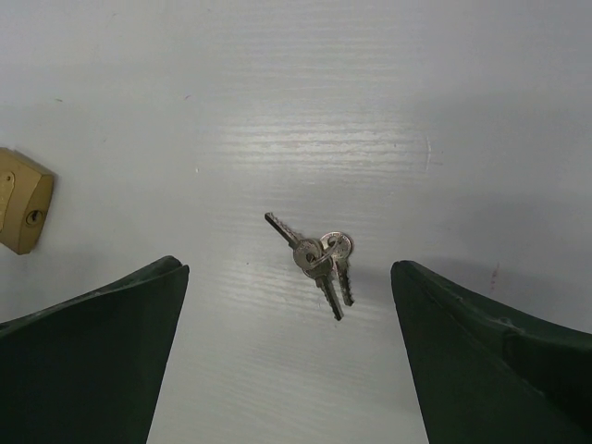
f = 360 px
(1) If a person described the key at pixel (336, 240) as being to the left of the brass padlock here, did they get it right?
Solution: no
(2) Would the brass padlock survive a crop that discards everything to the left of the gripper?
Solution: no
